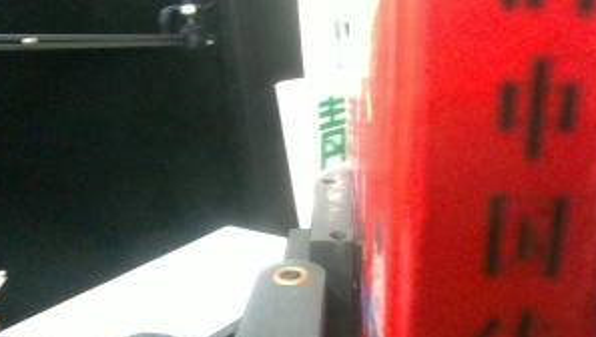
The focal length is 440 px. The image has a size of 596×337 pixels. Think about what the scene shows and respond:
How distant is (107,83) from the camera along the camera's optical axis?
139.7 centimetres

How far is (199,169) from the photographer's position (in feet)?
5.435

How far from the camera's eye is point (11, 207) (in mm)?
1209

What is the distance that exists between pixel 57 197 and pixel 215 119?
2.004 feet

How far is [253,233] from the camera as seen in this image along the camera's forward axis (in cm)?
76.7

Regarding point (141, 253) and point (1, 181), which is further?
point (141, 253)

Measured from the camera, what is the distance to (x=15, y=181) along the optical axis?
47.73 inches

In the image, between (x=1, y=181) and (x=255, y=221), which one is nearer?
(x=1, y=181)

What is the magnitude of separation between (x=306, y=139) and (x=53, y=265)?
122.8 centimetres

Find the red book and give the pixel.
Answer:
(514,135)

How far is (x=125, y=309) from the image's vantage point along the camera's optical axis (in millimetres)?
568

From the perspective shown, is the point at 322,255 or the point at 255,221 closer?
the point at 322,255

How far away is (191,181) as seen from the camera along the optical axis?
163.5 centimetres

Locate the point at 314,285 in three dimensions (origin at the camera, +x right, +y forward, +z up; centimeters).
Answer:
(0.3, 7.2, -1.9)

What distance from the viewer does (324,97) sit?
33.6 cm

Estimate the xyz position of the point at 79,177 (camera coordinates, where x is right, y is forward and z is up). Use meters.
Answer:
(-0.637, 1.339, -0.027)

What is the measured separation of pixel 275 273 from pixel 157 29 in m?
1.592

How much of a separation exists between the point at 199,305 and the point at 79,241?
37.30 inches
